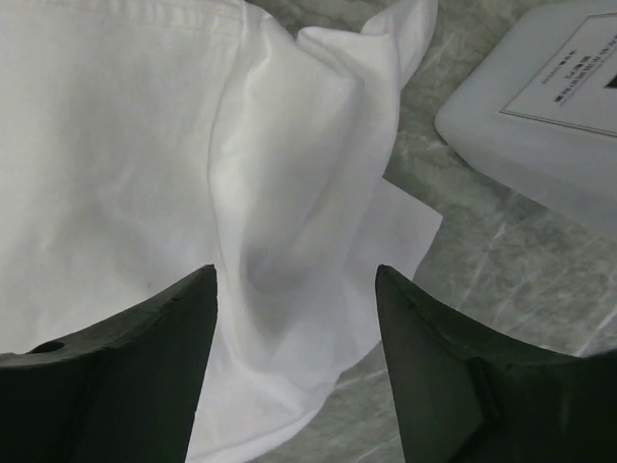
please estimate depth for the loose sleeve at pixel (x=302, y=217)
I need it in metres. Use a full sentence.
Along the camera's viewing axis, the loose sleeve at pixel (x=302, y=217) is 0.149 metres out.
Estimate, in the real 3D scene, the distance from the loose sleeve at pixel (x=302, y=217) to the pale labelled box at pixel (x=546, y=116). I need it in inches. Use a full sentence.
The segment joining the loose sleeve at pixel (x=302, y=217) and the pale labelled box at pixel (x=546, y=116) has a length of 3.7 inches.
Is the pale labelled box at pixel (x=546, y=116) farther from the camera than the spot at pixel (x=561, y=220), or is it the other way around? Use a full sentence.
Of the pale labelled box at pixel (x=546, y=116) and the spot at pixel (x=561, y=220), the one farther from the camera is the spot at pixel (x=561, y=220).
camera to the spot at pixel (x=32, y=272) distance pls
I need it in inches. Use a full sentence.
The distance between the lens and the spot at pixel (x=32, y=272) is 5.2 inches.
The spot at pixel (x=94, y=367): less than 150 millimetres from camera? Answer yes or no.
Yes.
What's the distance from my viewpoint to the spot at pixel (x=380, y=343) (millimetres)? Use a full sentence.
Measured from the camera, the spot at pixel (x=380, y=343) is 264 millimetres away.
